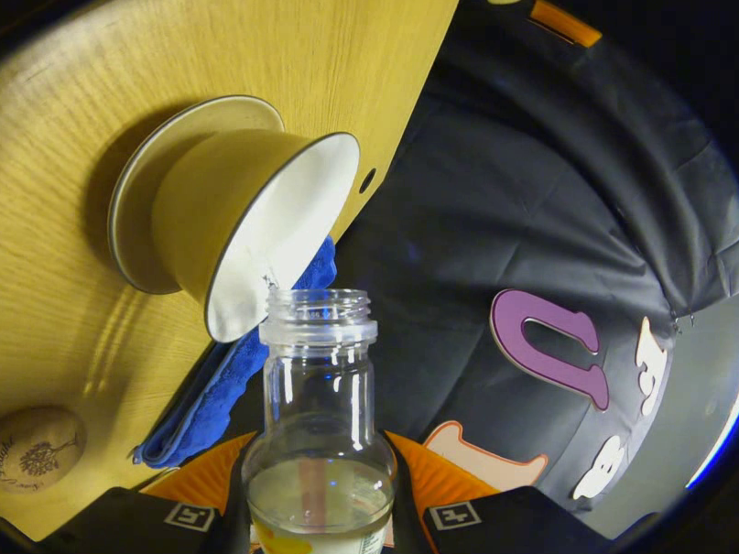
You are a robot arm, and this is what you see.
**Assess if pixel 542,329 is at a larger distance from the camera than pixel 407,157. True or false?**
False.

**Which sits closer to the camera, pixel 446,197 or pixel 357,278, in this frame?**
pixel 357,278

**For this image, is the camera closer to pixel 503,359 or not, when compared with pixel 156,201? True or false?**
False.

